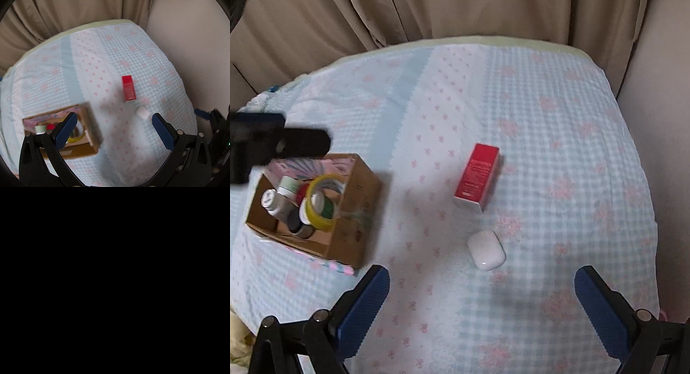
Camera-to-point <386, 111> range?
[a] 2284 millimeters
[b] 1366 millimeters
[c] 817 millimeters
[d] 489 millimeters
-> [d]
depth of the yellow tape roll at <320, 205>
[a] 180 millimeters
[b] 317 millimeters
-> [b]
From where this photo was taken, how far away is the red carton at <478, 176>?
[a] 559 millimeters
[b] 328 millimeters
[c] 192 millimeters
-> [b]
How far do you reckon the bed at <552, 104> is from the yellow tape roll at <320, 205>?
[a] 226 millimeters
[b] 491 millimeters
-> [b]
Now find how far the red carton at <478, 176> is from the cardboard box at <355, 208>.
[a] 199 millimeters
[b] 32 millimeters
[c] 58 millimeters
[d] 108 millimeters
-> [a]
Depth difference? the bed at <552, 104> vs. the cardboard box at <355, 208>.
[a] 363 millimeters
[b] 104 millimeters
[c] 194 millimeters
-> [b]
What depth would a depth sensor at the camera report for point <408, 279>?
[a] 589 millimeters
[b] 309 millimeters
-> [b]
